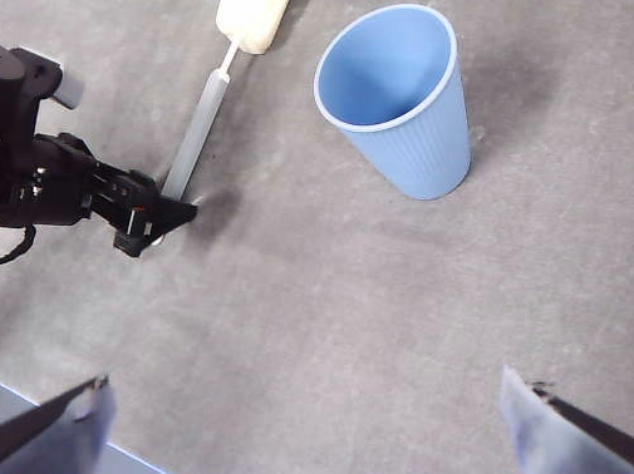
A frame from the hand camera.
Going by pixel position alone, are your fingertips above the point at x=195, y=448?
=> Yes.
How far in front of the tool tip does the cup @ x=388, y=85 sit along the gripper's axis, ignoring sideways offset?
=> 27.9cm.
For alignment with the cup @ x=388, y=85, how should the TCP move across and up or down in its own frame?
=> Right: 5.0cm; up: 5.8cm.
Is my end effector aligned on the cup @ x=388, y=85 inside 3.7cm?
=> no
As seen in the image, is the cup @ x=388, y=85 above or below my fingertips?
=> Above.
